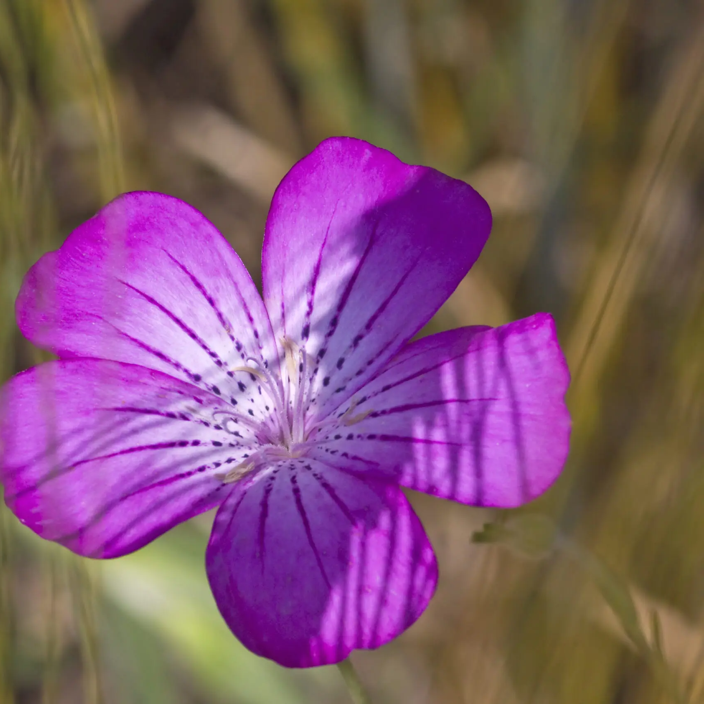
how far away is the magenta petal at pixel (364, 255) from the camera in this shot
Give it in cm. No need to be exact. 10 cm
How far is the spot at pixel (320, 317) from the spot at pixel (424, 281) in cm? No need to be exact. 1 cm
Is the separation between the spot at pixel (350, 183) and the camera under 20 cm? (Y/N) Y
Distance from camera to the spot at pixel (320, 317): does it exceed 7.8 cm? (Y/N) Y
